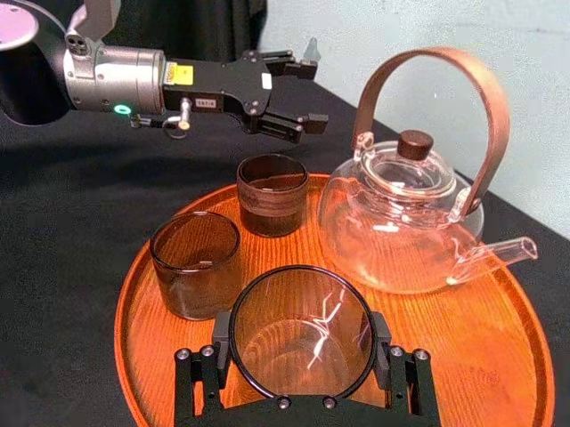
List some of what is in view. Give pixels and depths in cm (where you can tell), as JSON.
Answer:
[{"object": "tray", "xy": [503, 357], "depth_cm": 26.0}, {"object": "glass", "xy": [302, 325]}, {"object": "clear teapot", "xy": [401, 223]}, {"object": "table", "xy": [72, 205], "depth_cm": 39.1}]

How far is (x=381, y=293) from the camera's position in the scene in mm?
305

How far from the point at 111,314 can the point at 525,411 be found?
30.7cm

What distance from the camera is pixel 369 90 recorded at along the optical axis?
0.30m

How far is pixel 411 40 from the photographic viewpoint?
50.6cm

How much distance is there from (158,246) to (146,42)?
2.726ft

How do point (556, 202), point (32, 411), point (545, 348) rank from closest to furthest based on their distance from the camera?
point (32, 411) < point (545, 348) < point (556, 202)

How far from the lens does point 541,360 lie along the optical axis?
250 millimetres

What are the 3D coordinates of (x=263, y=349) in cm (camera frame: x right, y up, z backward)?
(-1.3, -7.3, -19.7)

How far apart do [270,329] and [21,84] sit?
0.916 ft

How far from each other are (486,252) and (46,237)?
0.40m

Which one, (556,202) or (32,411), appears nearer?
(32,411)

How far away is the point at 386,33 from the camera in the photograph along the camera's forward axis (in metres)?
0.55

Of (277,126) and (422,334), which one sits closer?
(422,334)

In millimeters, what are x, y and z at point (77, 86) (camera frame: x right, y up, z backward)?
(-177, 112, -293)

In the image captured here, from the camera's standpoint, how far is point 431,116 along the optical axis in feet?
1.69

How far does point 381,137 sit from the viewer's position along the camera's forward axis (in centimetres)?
56.3

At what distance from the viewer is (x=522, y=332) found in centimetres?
27.7
